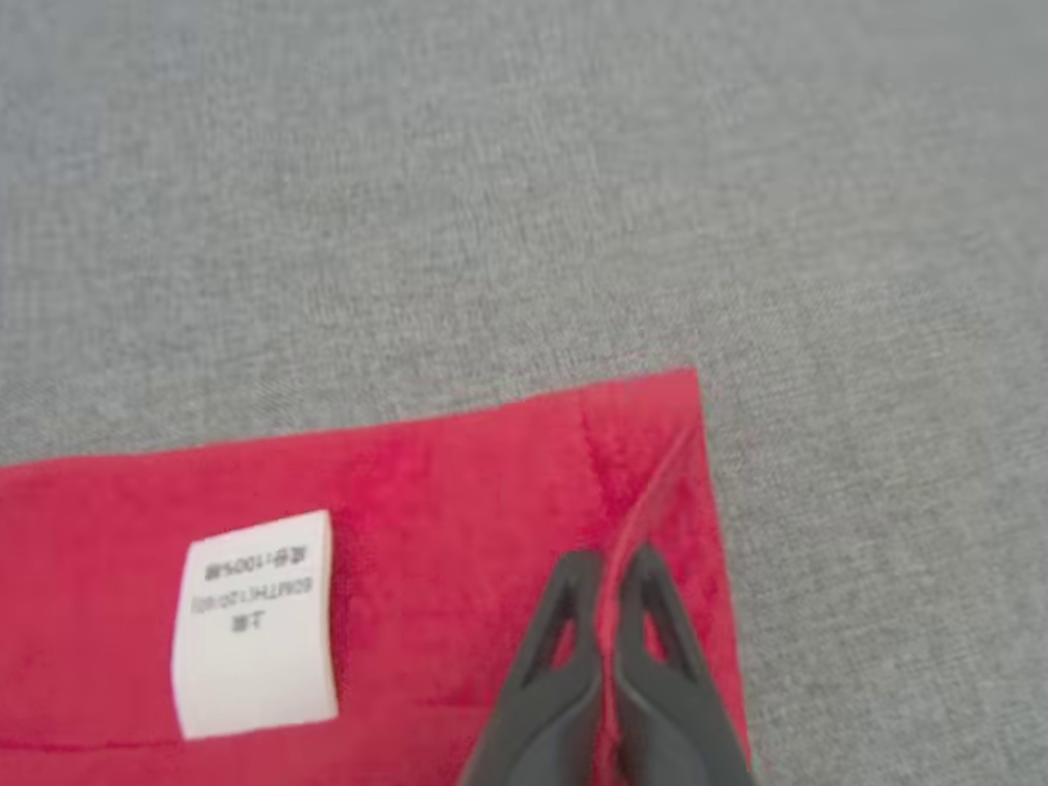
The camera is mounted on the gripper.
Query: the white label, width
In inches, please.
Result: 0.9 inches
